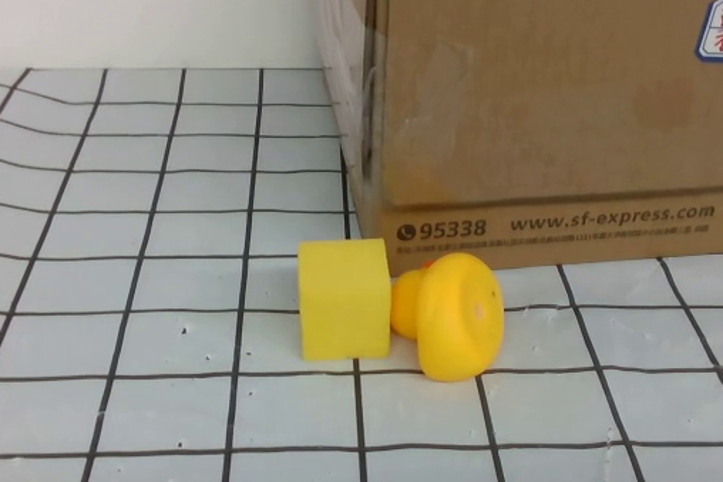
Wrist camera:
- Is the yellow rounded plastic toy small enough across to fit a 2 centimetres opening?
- no
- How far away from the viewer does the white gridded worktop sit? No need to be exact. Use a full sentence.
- Along the camera's viewing axis, the white gridded worktop is 32 centimetres out.
